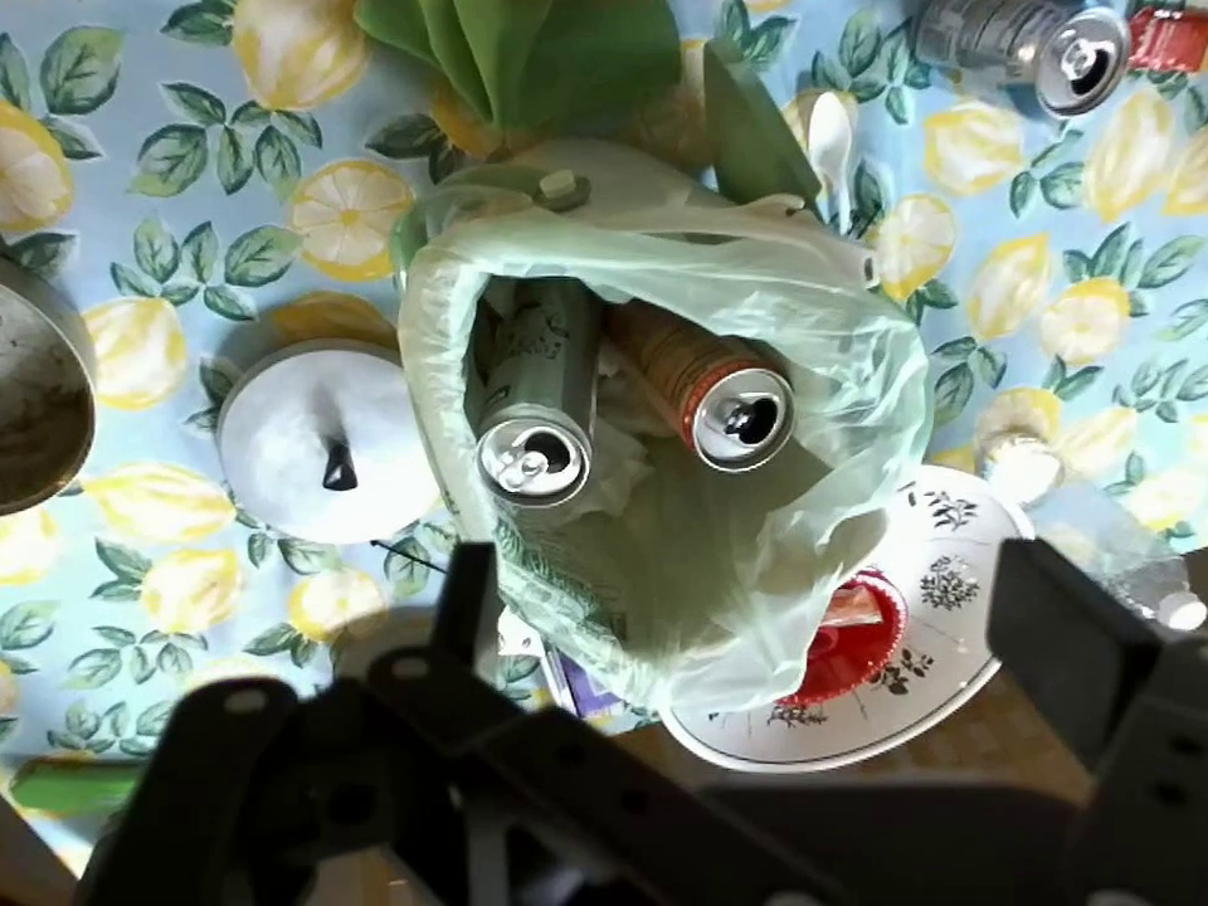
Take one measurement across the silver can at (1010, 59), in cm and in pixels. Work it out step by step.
Physical size ≈ 11.9 cm
Edge pixels: (917, 59), (1128, 59)
Size in pixels = 1128 − 917 = 211 px
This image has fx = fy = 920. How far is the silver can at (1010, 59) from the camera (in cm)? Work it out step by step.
Depth = focal length × physical size / size in pixels = 920 × 11.9 / 211 = 51.9 cm
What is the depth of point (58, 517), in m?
0.62
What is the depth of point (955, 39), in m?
0.53
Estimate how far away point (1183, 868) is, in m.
0.07
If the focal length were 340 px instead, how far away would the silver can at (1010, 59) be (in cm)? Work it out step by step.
Depth = focal length × physical size / size in pixels = 340 × 11.9 / 211 = 19.2 cm
